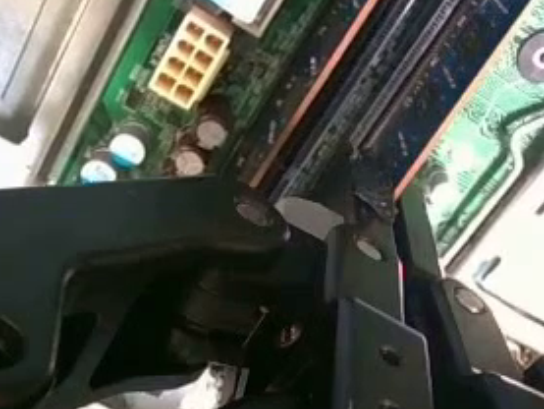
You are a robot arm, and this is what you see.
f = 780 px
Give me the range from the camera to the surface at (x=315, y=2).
approx. 16.6 centimeters
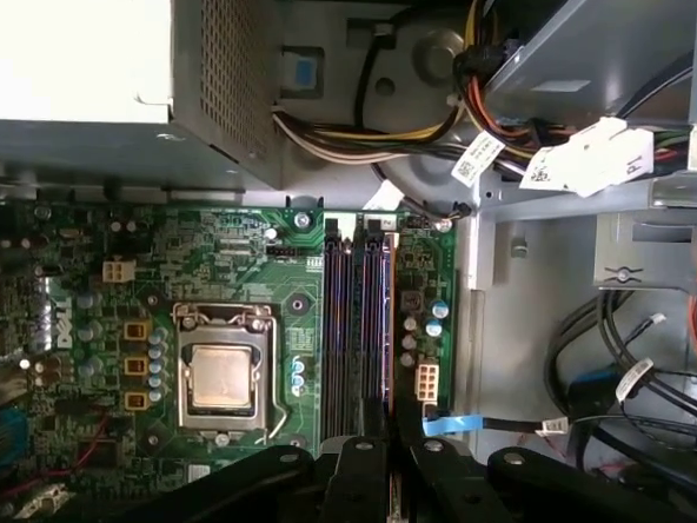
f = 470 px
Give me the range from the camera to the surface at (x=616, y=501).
approx. 8.6 centimeters
